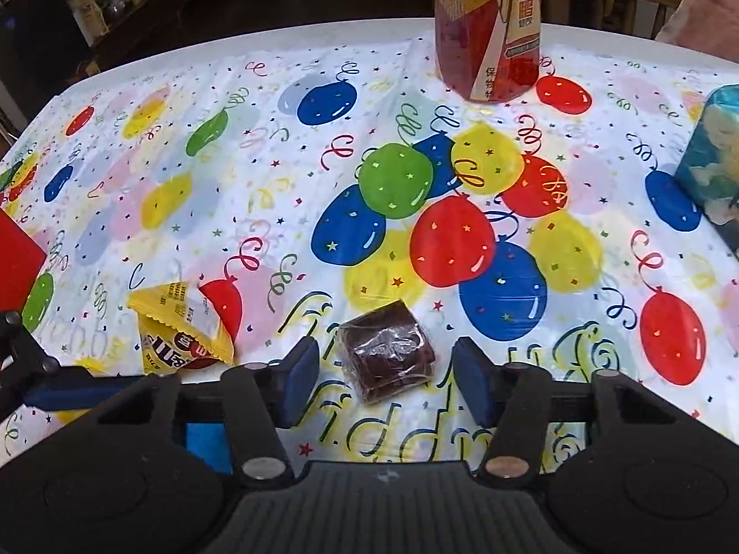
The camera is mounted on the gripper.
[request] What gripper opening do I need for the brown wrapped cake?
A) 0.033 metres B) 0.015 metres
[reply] A
